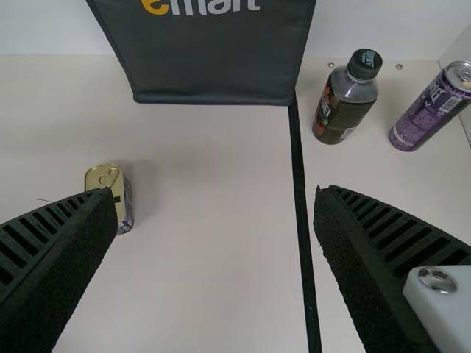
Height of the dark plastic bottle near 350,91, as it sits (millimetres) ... 170
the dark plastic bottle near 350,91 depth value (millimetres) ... 398
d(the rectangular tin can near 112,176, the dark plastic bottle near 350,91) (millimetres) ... 365
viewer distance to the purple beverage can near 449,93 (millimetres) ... 383
